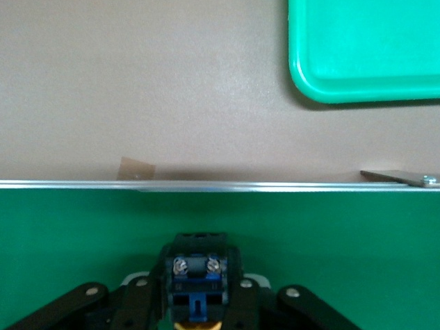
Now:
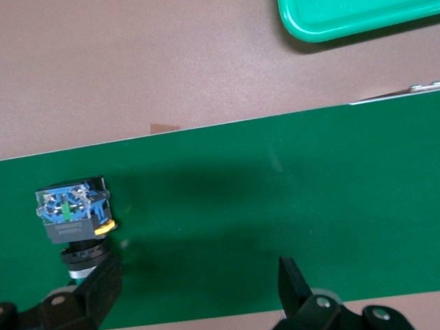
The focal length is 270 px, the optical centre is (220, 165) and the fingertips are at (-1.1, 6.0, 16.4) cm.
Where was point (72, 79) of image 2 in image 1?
[38, 90]
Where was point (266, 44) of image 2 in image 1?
[268, 91]
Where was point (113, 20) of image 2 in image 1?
[98, 32]
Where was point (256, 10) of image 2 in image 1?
[263, 52]
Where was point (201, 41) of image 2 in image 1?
[196, 74]
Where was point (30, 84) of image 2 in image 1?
out of view
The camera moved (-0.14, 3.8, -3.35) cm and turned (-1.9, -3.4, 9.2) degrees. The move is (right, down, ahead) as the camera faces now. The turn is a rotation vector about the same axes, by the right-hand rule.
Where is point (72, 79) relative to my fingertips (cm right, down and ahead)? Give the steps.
Match in image 1: (38, 90)
Lens distortion: small
Without the rotation = (38, 90) rotated by (1.9, 3.4, -9.2) degrees = (49, 111)
Shift in y = 111 − 79 = 32 px
Pixels from centre = 111 − 165 = -54 px
Depth = (focal length × move down − pixels from centre × move ahead) ÷ shift = (270 × 3.8 − (-54) × (-3.35)) ÷ 32 = (1026 − 180.9) ÷ 32 = 845.1 ÷ 32 = 26.4 cm
Right of the camera ≈ -14.5 cm
Down from the camera ≈ -8.6 cm
From the fingertips = (right, down, depth) − fingertips = (-14.5, -8.6, 26.4) − (-1.1, 6.0, 16.4) = (-13.4, -14.6, 10.0) cm
Between the fingers? no
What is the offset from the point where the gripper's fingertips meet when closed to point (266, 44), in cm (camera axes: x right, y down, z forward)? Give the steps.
Match in image 1: (268, 91)
Lens distortion: small
Without the rotation = (268, 91) rotated by (1.9, 3.4, -9.2) degrees = (272, 72)
Shift in y = 72 − 44 = 28 px
Pixels from centre = 72 − 165 = -93 px
Depth = (focal length × move down − pixels from centre × move ahead) ÷ shift = (270 × 3.8 − (-93) × (-3.35)) ÷ 28 = (1026 − 311.55) ÷ 28 = 714.45 ÷ 28 = 25.5 cm
Right of the camera = (x − centre x) × depth ÷ focal length = (266 − 220) × 25.5 ÷ 270 = 4.3 cm
Down from the camera = (y − centre y) × depth ÷ focal length = (44 − 165) × 25.5 ÷ 270 = -11.4 cm
From the fingertips = (right, down, depth) − fingertips = (4.3, -11.4, 25.5) − (-1.1, 6.0, 16.4) = (5.4, -17.4, 9.1) cm
Between the fingers? no
